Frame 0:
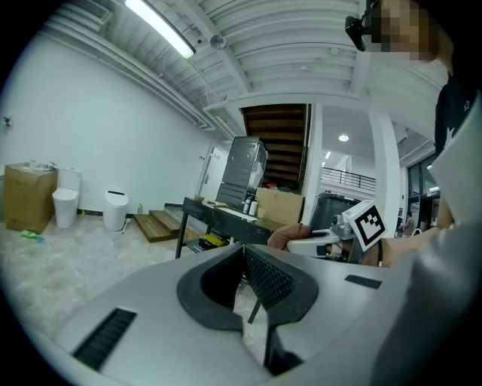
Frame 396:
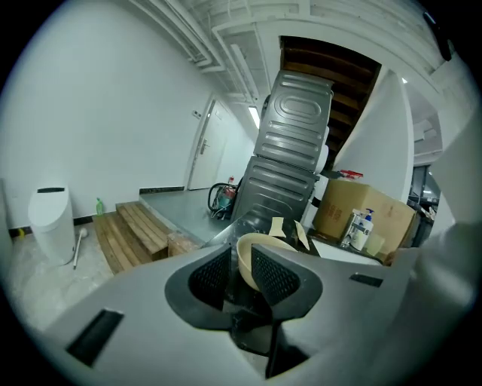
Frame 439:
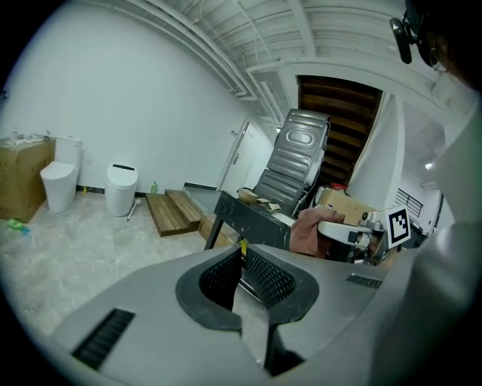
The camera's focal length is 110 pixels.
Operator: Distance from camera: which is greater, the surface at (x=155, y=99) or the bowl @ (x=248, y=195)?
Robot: surface at (x=155, y=99)
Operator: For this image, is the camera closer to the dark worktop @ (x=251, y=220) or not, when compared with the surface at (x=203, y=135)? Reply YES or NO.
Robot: YES
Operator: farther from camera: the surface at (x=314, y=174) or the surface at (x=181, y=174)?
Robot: surface at (x=181, y=174)
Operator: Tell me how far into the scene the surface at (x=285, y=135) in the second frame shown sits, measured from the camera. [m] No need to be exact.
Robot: 0.8
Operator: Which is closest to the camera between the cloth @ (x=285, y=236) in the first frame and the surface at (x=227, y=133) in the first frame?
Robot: cloth @ (x=285, y=236) in the first frame
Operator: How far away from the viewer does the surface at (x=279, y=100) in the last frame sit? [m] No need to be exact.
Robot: 2.1
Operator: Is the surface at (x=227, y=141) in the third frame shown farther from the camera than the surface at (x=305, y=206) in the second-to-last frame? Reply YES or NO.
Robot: YES
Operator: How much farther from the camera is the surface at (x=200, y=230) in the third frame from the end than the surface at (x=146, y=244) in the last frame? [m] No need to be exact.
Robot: 0.9
